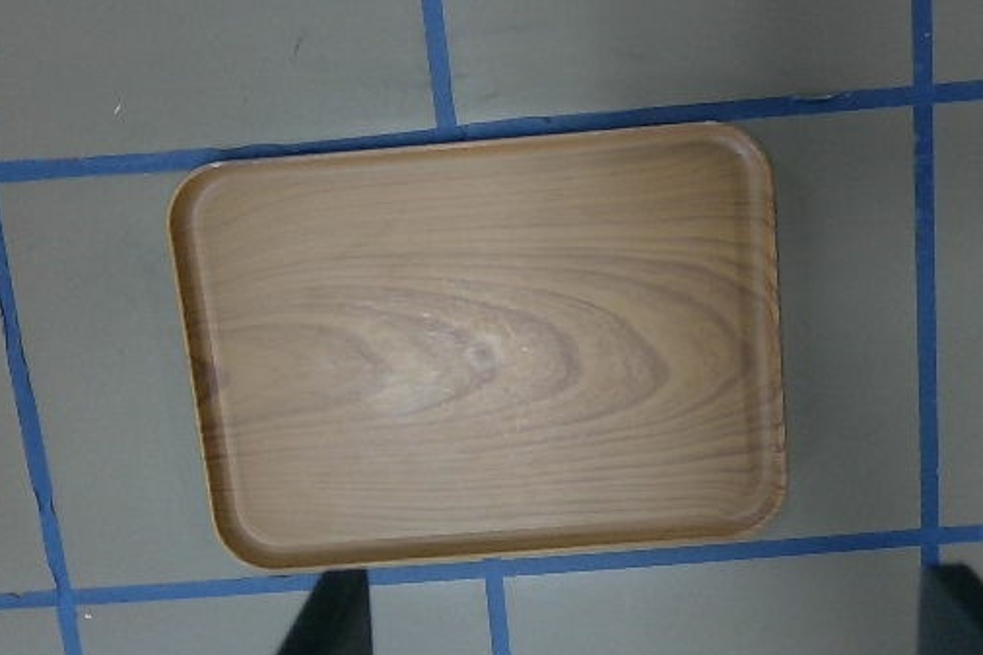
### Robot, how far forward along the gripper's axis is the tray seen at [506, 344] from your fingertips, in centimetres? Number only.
31.5

